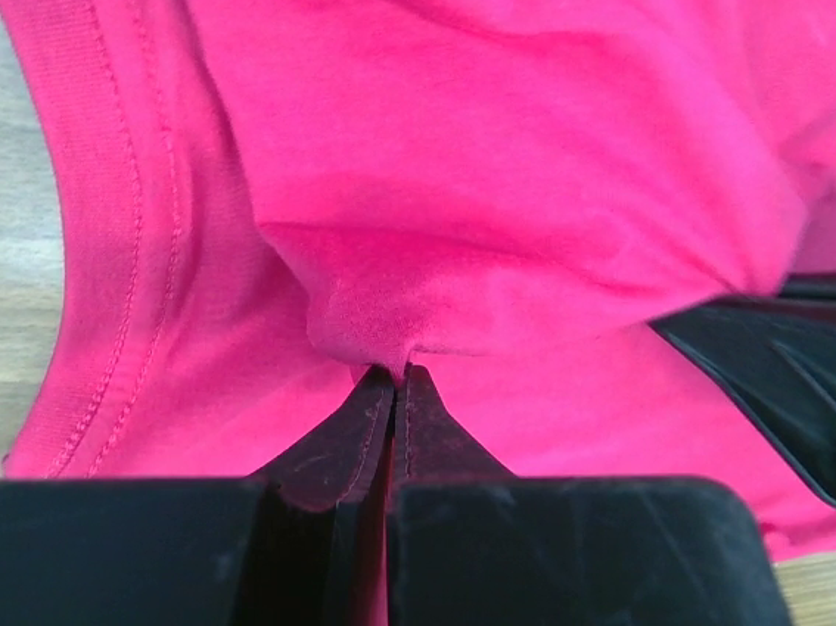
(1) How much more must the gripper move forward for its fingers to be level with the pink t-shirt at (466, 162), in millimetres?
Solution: ~45 mm
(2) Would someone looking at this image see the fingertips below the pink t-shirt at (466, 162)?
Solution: Yes
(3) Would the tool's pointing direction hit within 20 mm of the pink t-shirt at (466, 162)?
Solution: No
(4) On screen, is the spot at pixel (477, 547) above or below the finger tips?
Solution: Below
